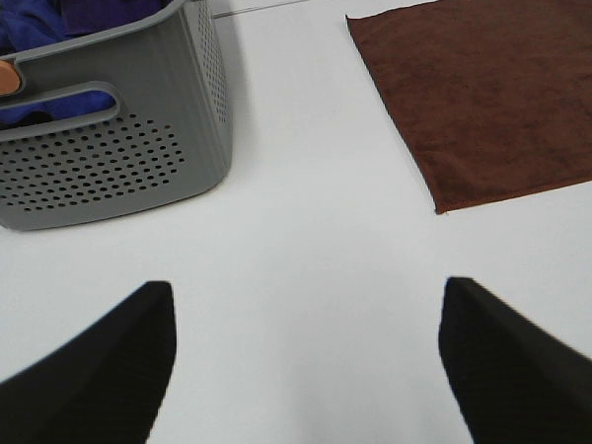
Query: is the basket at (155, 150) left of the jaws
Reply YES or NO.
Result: YES
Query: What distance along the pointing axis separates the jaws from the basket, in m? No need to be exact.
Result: about 0.30 metres
